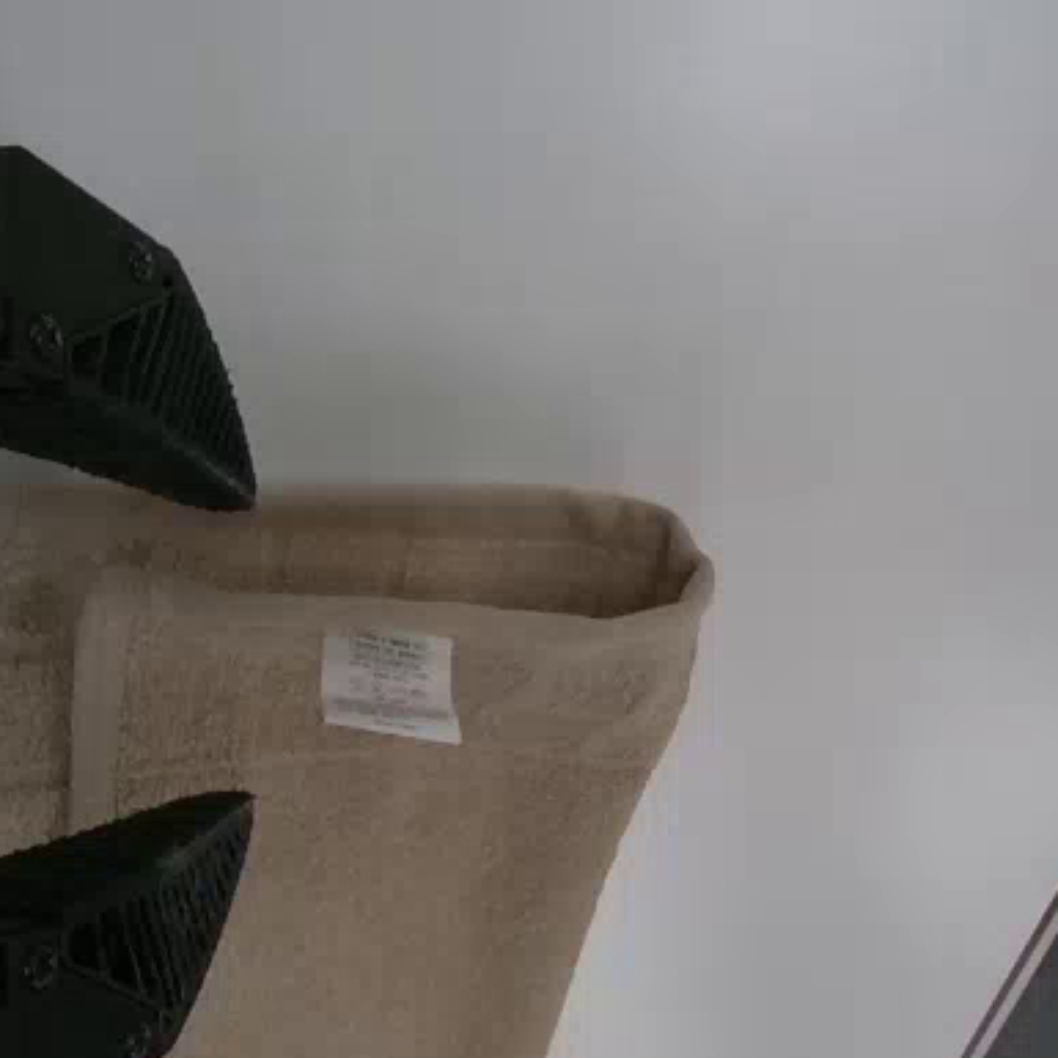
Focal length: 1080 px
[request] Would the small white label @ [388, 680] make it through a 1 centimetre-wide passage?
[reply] No
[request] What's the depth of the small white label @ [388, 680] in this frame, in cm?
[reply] About 23.9 centimetres.
